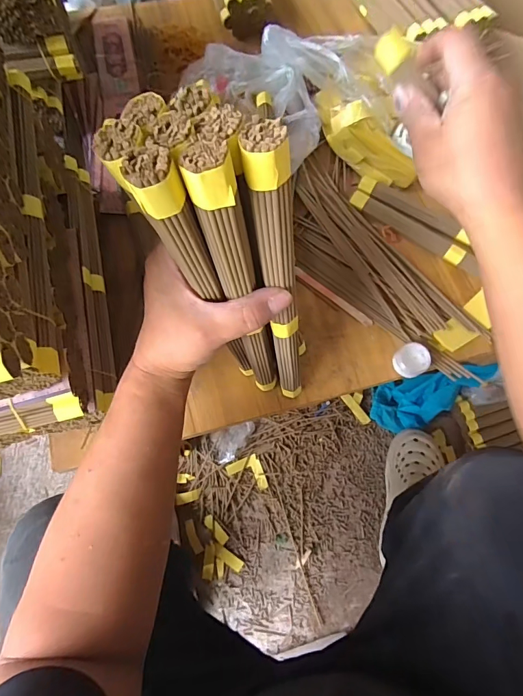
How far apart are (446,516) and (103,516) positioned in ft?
1.04

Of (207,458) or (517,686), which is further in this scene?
(207,458)

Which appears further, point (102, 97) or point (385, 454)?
point (385, 454)

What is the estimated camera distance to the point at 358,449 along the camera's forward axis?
0.85 meters

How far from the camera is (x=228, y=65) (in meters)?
0.54

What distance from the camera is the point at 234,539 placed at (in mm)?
769

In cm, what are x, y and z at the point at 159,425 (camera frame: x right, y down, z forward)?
(-7.8, 5.9, 29.5)

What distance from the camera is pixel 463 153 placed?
271mm

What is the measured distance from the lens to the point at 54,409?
0.32 metres

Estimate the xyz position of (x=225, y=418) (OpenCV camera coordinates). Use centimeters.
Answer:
(-4.0, 7.8, 43.1)

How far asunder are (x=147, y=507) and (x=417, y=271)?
0.42 m

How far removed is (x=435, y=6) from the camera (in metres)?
0.63

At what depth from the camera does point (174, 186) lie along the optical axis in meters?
0.17

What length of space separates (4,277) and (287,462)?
0.68 metres

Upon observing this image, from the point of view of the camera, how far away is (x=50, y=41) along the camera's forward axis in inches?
17.79

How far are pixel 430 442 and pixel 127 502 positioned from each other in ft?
2.27

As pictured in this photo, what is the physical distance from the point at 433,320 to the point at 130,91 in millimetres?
553

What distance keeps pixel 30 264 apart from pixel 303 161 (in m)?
0.39

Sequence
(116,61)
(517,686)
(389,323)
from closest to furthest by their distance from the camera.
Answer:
(517,686) < (389,323) < (116,61)

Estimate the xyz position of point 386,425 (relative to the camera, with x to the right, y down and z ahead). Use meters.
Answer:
(0.275, 0.171, 0.858)

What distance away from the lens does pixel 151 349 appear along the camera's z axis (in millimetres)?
282

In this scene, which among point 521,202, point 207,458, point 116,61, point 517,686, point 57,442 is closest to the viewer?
point 521,202

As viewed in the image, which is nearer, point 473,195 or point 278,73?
point 473,195
